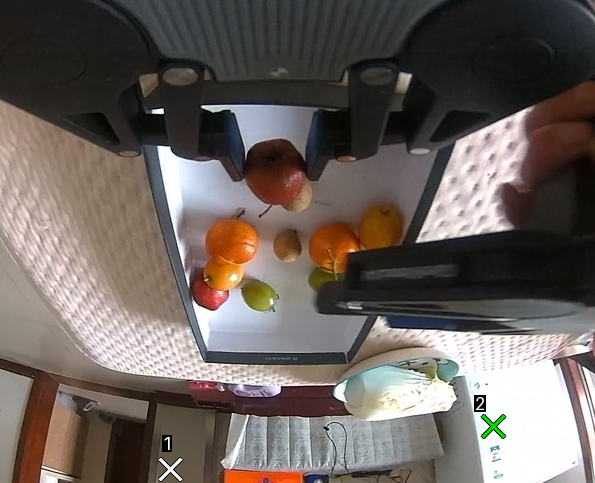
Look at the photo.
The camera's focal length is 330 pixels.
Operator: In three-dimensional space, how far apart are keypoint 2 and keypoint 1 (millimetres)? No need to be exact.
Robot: 1897 mm
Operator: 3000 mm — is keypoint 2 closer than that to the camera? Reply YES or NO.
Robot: YES
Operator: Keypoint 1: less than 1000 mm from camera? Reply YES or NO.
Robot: NO
